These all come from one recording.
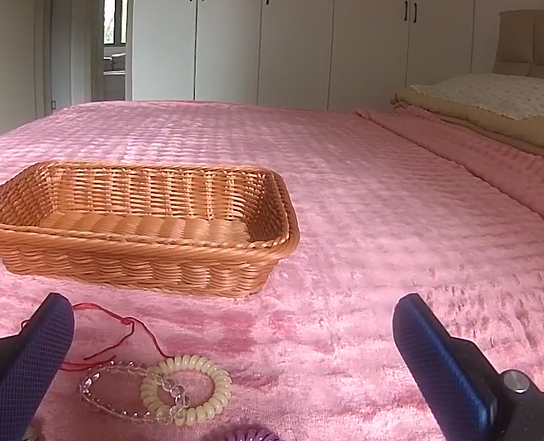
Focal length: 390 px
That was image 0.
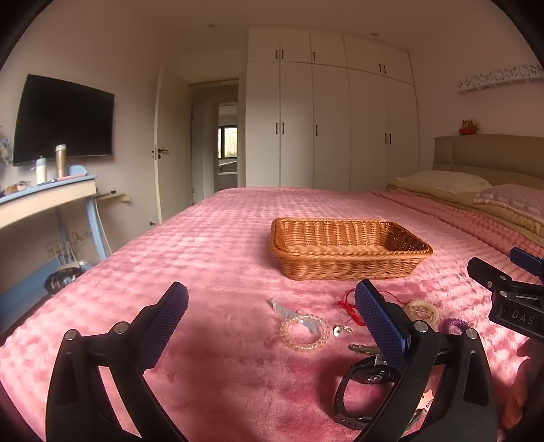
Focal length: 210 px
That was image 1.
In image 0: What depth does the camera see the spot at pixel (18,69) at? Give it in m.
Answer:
I'd say 2.16 m.
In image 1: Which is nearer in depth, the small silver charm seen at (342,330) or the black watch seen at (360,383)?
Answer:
Pretty sure it's the black watch.
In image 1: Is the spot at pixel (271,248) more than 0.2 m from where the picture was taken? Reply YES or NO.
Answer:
YES
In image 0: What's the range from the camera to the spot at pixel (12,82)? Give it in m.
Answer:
2.09 m or so.
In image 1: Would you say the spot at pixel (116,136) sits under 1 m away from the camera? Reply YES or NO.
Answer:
NO
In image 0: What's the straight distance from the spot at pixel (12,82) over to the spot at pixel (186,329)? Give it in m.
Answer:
It's about 2.68 m.
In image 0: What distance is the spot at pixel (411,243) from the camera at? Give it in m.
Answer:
Close to 0.43 m.
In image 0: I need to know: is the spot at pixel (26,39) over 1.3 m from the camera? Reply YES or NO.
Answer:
YES
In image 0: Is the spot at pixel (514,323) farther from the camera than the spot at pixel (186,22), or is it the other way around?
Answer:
The spot at pixel (186,22), I'd say.
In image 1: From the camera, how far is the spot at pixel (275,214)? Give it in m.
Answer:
0.72 m from the camera.
